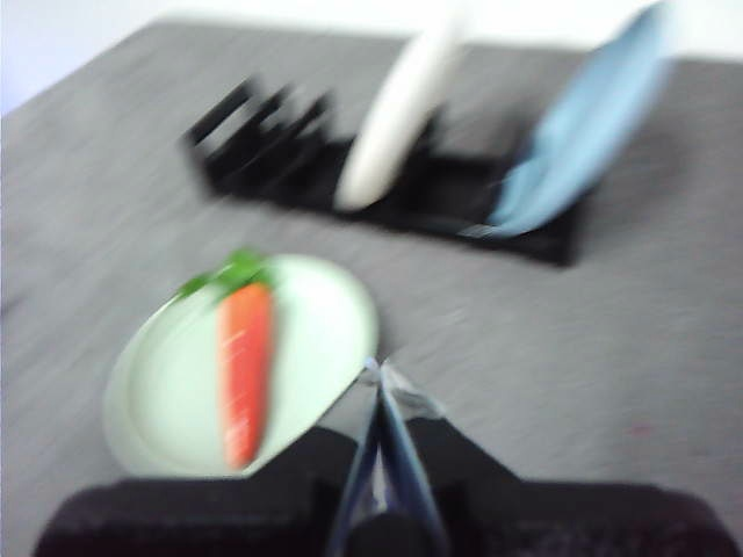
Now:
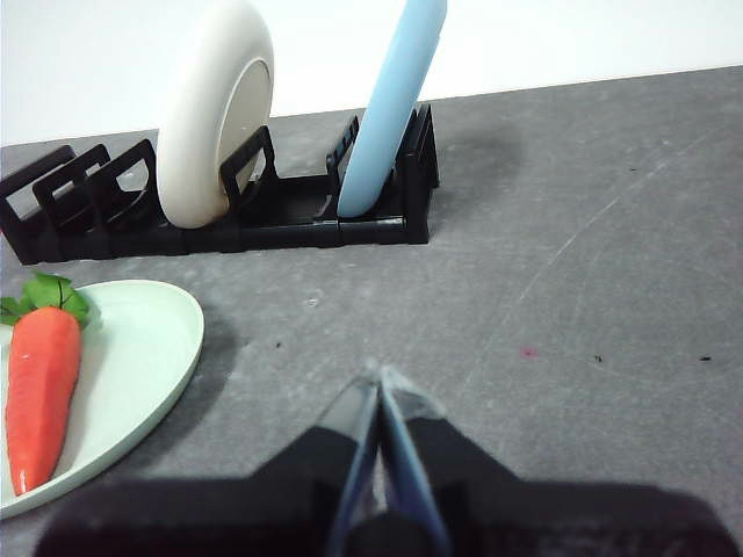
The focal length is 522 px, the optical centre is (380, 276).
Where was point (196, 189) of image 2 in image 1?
[372, 189]
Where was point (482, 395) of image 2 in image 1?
[595, 462]
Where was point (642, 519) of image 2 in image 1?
on the gripper
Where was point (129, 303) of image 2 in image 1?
[306, 278]
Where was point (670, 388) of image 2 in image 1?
out of view
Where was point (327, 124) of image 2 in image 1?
[488, 66]
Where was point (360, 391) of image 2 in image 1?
on the gripper
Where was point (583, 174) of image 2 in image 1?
out of view
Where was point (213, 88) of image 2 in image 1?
[407, 114]
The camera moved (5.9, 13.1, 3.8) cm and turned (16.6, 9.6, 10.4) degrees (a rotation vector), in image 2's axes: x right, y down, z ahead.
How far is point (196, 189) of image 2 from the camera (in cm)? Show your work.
In image 1: (372, 189)
Lens distortion: small
Corrected for the turn = (372, 189) rotated by (-16.6, -9.6, -10.4) degrees = (282, 352)
Shift in y = 352 − 189 = 163 px
Pixels from centre = 352 − 276 = 76 px
Depth = (focal length × move down − pixels from centre × move ahead) / shift = (522 × 13.1 − 76 × 3.8) / 163 = (6838.2 − 288.8) / 163 = 6549.4 / 163 = 40.2 cm
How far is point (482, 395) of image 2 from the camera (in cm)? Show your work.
In image 1: (595, 462)
Lens distortion: small
Corrected for the turn = (595, 462) rotated by (-16.6, -9.6, -10.4) degrees = (568, 597)
Shift in y = 597 − 395 = 202 px
Pixels from centre = 597 − 276 = 321 px
Depth = (focal length × move down − pixels from centre × move ahead) / shift = (522 × 13.1 − 321 × 3.8) / 202 = (6838.2 − 1219.8) / 202 = 5618.4 / 202 = 27.8 cm
